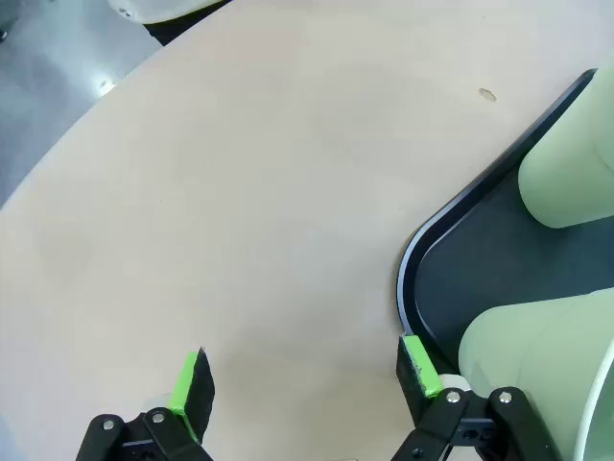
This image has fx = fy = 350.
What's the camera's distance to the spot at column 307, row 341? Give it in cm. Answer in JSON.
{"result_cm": 23.1}
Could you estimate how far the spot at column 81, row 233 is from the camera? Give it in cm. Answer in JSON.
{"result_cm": 26.7}
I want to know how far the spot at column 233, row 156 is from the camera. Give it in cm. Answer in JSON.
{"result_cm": 26.0}
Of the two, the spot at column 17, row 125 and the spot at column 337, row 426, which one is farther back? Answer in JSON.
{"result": "spot at column 17, row 125"}
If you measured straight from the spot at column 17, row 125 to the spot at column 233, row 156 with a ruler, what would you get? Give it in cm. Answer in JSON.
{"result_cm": 219.5}
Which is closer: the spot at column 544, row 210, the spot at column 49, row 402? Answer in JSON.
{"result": "spot at column 544, row 210"}
